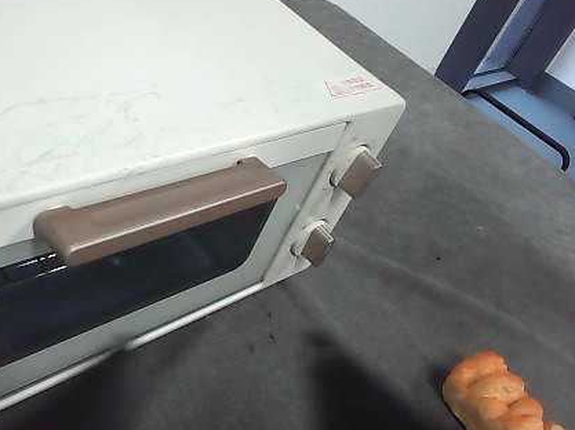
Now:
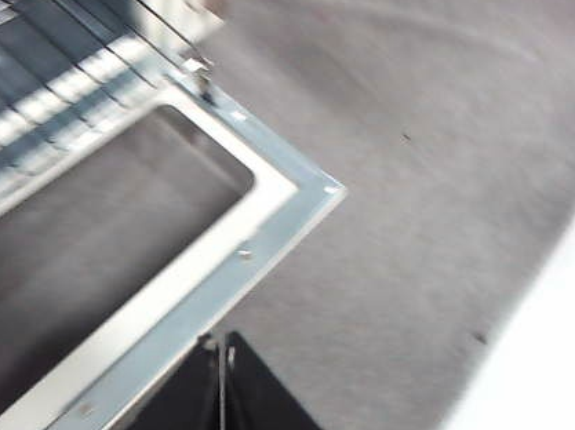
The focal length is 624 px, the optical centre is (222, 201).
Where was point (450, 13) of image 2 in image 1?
[498, 302]
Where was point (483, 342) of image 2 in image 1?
out of view
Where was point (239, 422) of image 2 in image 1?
on the gripper
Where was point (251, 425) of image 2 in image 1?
on the gripper
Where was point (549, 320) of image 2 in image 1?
out of view
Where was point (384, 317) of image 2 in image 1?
out of view
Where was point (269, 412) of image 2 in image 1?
on the gripper
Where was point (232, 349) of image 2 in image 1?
on the gripper
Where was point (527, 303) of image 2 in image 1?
out of view
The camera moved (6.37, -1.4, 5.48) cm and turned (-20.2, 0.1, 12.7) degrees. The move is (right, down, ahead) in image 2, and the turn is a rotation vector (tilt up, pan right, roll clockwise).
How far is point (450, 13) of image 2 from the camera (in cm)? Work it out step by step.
Same point in image 1: (498, 302)
Lens distortion: small
With the camera's turn undone = (498, 302) rotated by (20.2, -0.1, -12.7) degrees = (494, 16)
Disparity in x = 494 − 450 = 44 px
Pixels from centre = 494 − 222 = 272 px
Depth = (focal length × move right − pixels from centre × move ahead) / disparity = (624 × 6.37 − 272 × 5.48) / 44 = (3974.88 − 1490.56) / 44 = 2484.32 / 44 = 56.5 cm
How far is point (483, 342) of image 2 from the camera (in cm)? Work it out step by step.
Same point in image 1: out of view, so can't triangulate
Depth ≈ 40.3 cm
